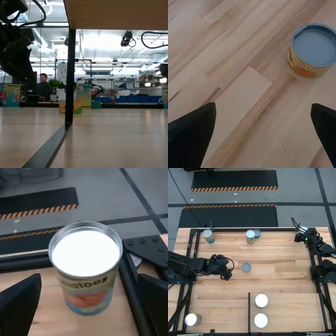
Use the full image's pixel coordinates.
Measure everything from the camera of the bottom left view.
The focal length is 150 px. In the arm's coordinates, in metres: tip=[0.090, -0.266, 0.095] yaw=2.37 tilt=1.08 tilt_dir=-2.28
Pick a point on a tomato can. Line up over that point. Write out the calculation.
Tomato can: pixel (86, 273)
Going straight down, the gripper lands at: (97, 323)
Offset right in the picture ≈ -0.005 m
Offset up in the picture ≈ 0.011 m
Picture right, in the arm's axes = (cos(yaw), sin(yaw)) = (cos(2.37), sin(2.37)) = (-0.717, 0.697)
Picture up, in the arm's axes = (-sin(yaw), cos(yaw)) = (-0.697, -0.717)
Move = offset right × picture right + offset up × picture up = -0.005 × (-0.717, 0.697) + 0.011 × (-0.697, -0.717) = (-0.004, -0.011) m
Goal = tip + move = (0.090, -0.266) + (-0.004, -0.011) = (0.086, -0.277) m
Length of the move = √((-0.004)² + (-0.011)²) = 0.012 m
Lined up before moving (within 0.02 m)? 0.012 < 0.02, so yes
